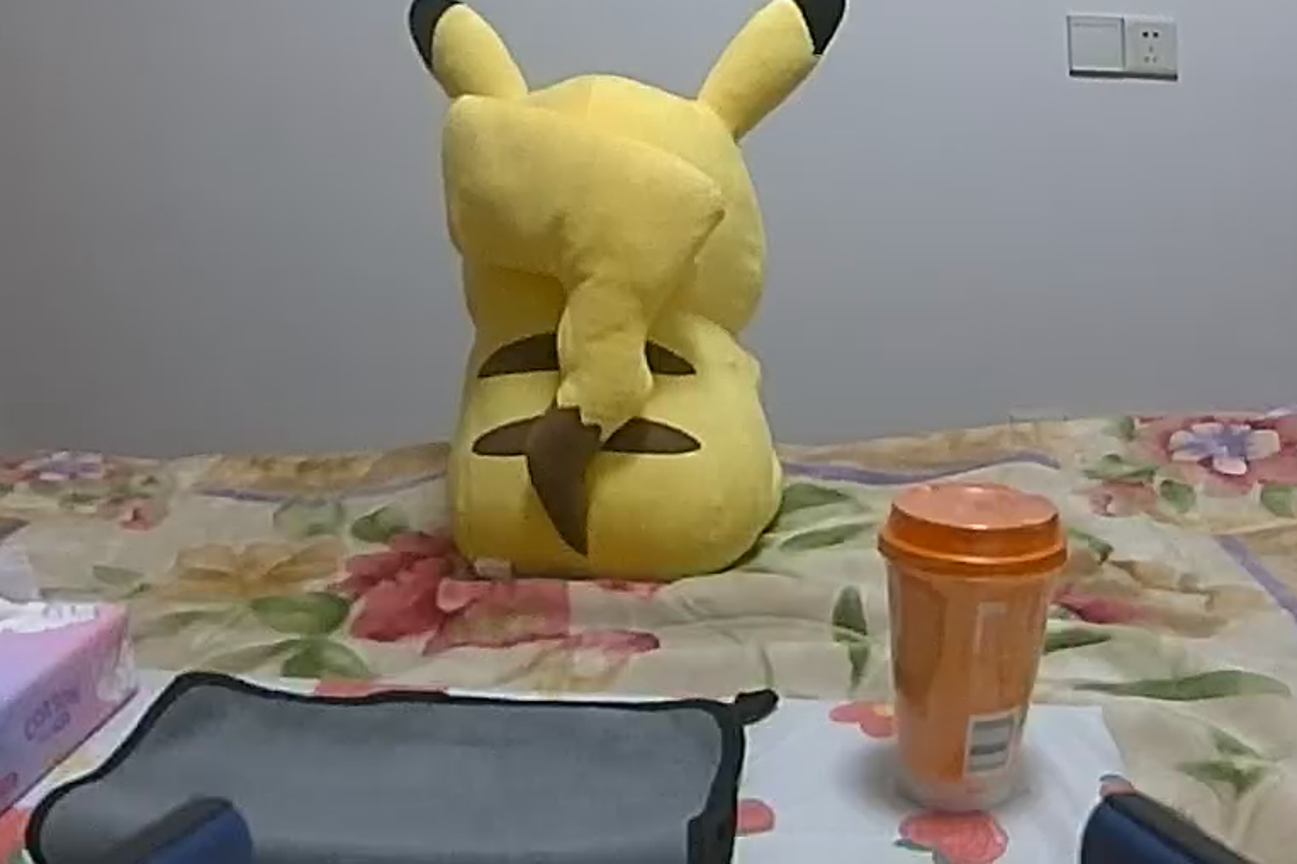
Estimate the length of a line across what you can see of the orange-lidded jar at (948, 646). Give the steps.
Physical size ≈ 6.4 cm
Edge pixels: (894, 651), (1043, 638)
Size in pixels = √((1043 − 894)² + (651 − 638)²) = 150 px
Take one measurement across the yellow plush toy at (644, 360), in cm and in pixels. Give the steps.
Physical size ≈ 35.2 cm
Edge pixels: (631, 83), (655, 578)
Size in pixels = √((655 − 631)² + (578 − 83)²) = 496 px
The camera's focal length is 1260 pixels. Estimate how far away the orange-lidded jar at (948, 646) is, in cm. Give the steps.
Depth = focal length × physical size / size in pixels = 1260 × 6.4 / 150 = 53.8 cm
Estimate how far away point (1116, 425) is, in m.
1.126
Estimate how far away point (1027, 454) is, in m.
1.076
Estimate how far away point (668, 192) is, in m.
0.803
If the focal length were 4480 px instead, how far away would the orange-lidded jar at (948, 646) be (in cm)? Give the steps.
Depth = focal length × physical size / size in pixels = 4480 × 6.4 / 150 = 191.1 cm
